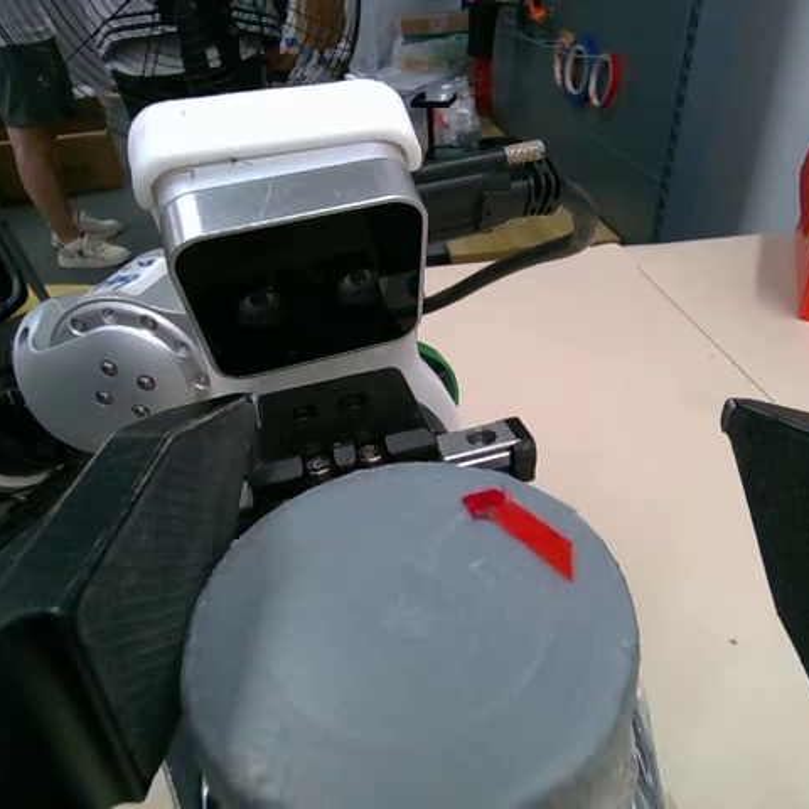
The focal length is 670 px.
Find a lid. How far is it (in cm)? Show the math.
Pixel: (413, 651)
Endpoints: (189, 637), (637, 637)
Apparent size = 637 − 189 = 448 px
True size ≈ 4.8 cm
Depth = focal length × true size ÷ apparent size = 670 × 4.8 ÷ 448 = 7.2 cm
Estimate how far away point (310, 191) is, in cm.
10.8
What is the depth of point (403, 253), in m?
0.121
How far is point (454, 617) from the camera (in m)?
0.070
